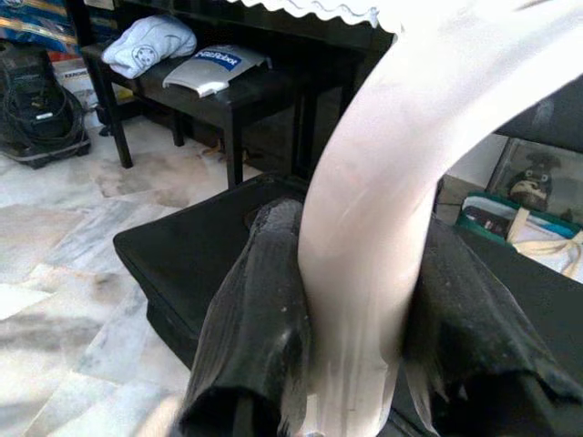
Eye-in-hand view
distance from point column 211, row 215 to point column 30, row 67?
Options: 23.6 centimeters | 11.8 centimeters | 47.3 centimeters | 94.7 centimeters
94.7 centimeters
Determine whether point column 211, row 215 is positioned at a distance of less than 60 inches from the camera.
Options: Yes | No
Yes
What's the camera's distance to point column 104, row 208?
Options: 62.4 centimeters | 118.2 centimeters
118.2 centimeters
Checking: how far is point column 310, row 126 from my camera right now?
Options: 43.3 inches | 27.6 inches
43.3 inches
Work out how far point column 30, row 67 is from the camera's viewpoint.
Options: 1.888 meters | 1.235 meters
1.235 meters
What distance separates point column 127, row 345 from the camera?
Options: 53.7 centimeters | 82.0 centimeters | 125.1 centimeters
82.0 centimeters
